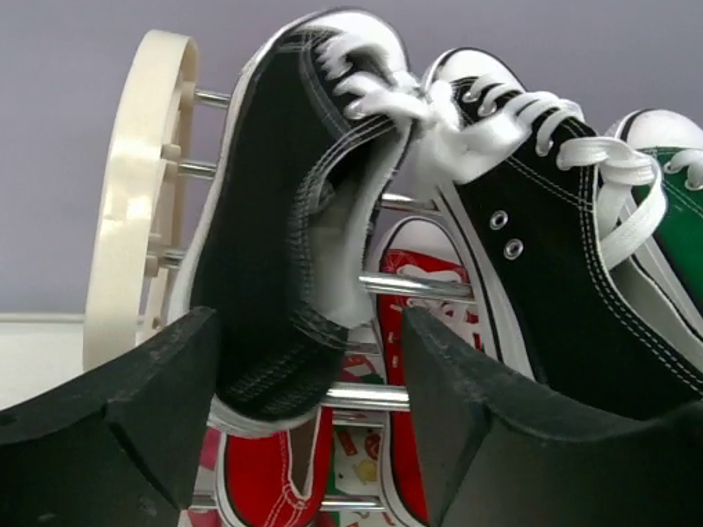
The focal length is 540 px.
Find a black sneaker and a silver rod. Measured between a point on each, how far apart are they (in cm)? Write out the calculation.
Black sneaker: pixel (534, 187), depth ≈ 22.1 cm
Silver rod: pixel (346, 394), depth ≈ 21.1 cm
Difference in the image plane ≈ 11.3 cm
Depth difference = 22.1 - 21.1 = 1.0 cm
Distance = sqrt(difference in the image plane^2 + depth difference^2) = sqrt(11.3^2 + 1.0^2) = 11.3 cm
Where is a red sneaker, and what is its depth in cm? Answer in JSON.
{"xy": [417, 248], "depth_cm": 43.7}
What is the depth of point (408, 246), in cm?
43.7
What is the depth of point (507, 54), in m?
0.391
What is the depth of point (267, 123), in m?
0.173
